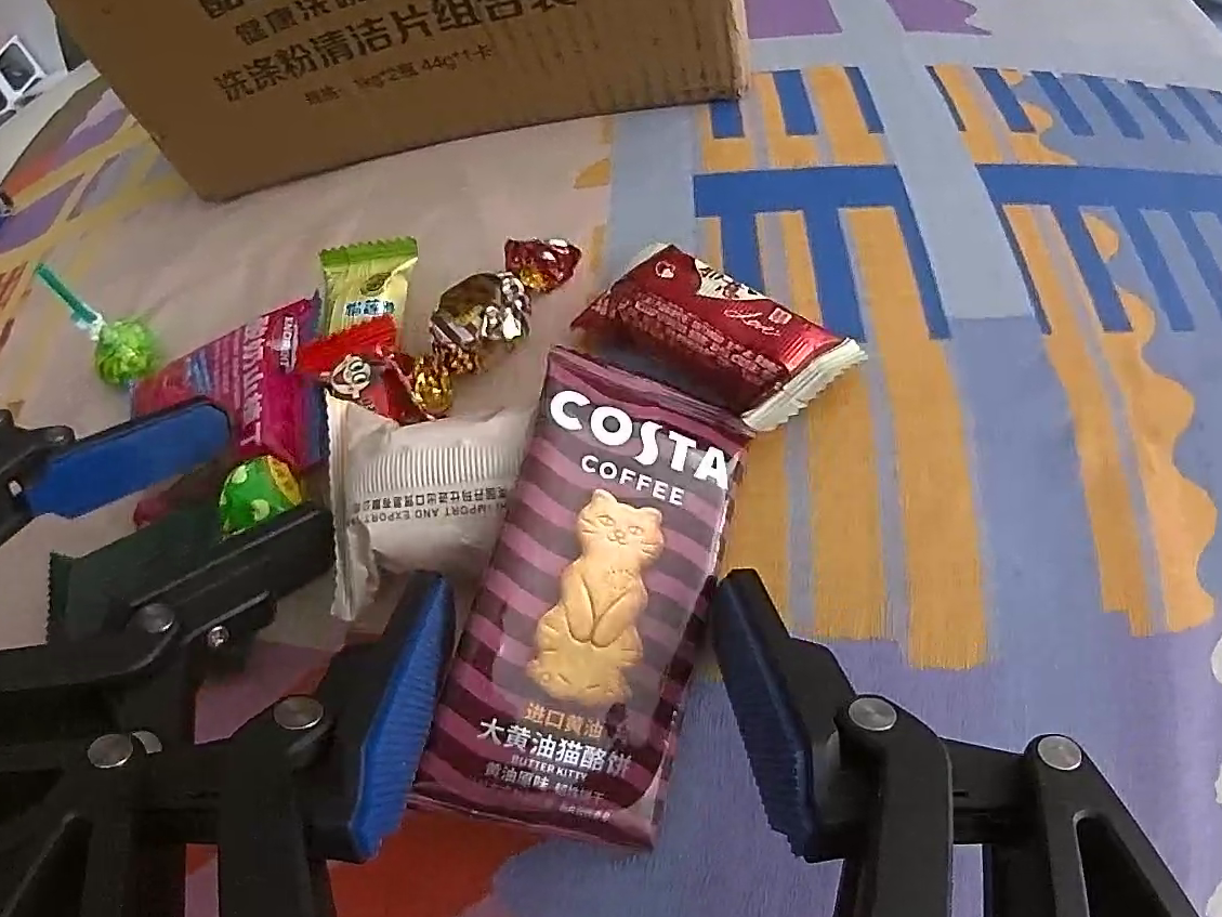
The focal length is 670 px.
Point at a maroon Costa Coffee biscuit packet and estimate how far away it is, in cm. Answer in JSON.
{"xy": [559, 712], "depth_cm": 10.2}
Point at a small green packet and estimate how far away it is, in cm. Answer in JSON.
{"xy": [366, 278], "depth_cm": 16.9}
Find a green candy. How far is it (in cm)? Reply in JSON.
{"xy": [263, 488], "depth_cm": 13.6}
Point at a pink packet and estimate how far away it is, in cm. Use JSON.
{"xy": [239, 370], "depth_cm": 16.4}
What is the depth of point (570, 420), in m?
0.118
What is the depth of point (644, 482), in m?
0.116
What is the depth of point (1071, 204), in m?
0.144
